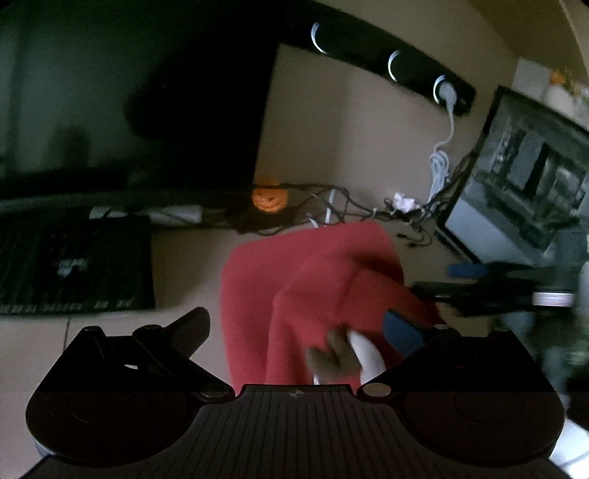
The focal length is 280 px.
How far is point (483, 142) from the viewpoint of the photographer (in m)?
0.472

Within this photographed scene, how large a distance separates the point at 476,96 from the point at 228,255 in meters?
0.627

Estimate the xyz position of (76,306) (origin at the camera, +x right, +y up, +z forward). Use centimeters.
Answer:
(-24.2, -7.5, 21.5)

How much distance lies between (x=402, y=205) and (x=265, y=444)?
23.49 inches

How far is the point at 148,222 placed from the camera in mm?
312

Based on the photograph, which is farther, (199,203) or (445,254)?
(445,254)

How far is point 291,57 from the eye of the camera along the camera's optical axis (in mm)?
341

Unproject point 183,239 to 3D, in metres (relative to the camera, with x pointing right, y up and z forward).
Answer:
(-0.168, -0.003, 0.373)

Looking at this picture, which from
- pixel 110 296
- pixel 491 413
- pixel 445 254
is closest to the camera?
pixel 491 413

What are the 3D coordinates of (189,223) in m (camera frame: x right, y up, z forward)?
(-0.167, 0.021, 0.392)

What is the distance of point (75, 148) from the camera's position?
0.208 meters

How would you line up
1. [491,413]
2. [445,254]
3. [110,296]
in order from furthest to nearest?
[445,254] > [110,296] > [491,413]

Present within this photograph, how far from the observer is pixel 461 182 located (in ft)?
1.763

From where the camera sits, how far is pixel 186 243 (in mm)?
368

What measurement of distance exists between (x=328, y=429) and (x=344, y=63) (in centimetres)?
46.3

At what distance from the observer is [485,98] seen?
18.77 inches

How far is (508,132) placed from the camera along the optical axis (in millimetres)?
409

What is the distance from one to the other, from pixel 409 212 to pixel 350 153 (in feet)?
0.679

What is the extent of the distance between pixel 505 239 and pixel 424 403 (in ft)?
1.798

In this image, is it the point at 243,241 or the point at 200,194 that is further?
the point at 243,241

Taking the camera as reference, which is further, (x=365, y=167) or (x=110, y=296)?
(x=365, y=167)

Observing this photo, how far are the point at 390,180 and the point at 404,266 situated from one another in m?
0.194

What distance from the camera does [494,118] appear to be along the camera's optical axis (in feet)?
1.410
